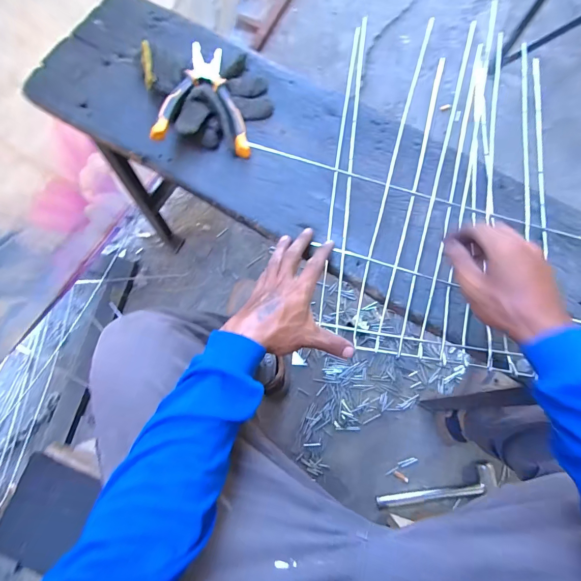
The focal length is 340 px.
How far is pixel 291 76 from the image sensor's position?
1.697 feet

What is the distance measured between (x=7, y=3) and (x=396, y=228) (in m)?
0.74

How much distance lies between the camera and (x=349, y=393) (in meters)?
0.79

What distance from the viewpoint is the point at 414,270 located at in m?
0.43

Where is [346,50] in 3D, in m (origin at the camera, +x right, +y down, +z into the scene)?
(0.167, -0.718, 1.006)

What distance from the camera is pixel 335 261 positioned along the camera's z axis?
0.45 metres

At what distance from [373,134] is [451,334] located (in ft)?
1.00

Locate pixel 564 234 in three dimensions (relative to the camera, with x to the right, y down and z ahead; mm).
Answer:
(367, -75, 451)

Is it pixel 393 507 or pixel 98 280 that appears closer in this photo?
pixel 393 507

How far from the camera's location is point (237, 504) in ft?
1.14

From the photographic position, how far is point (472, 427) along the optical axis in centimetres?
66.4

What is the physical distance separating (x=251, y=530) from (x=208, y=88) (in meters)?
0.55

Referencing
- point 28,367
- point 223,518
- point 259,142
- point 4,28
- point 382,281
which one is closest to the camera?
point 223,518

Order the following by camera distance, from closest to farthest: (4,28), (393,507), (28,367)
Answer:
(4,28) < (393,507) < (28,367)

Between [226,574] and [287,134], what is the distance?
0.54 meters

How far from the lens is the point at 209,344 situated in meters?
0.34

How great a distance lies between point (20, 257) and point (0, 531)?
1.666ft

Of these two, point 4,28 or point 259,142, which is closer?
point 259,142

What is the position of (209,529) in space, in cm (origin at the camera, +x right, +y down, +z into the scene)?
(-7.1, 21.1, 29.7)

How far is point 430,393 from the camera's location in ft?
2.58

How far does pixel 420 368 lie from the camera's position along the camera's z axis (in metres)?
0.80

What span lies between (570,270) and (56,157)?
3.231 feet

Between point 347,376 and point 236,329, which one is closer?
point 236,329
